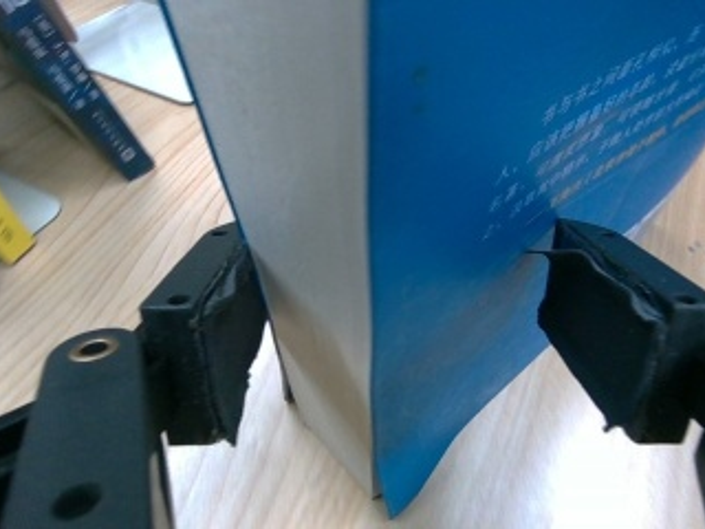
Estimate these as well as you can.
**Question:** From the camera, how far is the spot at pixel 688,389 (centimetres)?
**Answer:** 7.4 centimetres

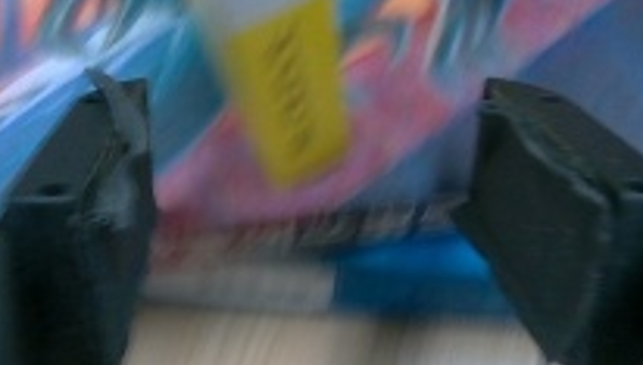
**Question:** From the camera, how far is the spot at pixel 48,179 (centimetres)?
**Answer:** 7.5 centimetres

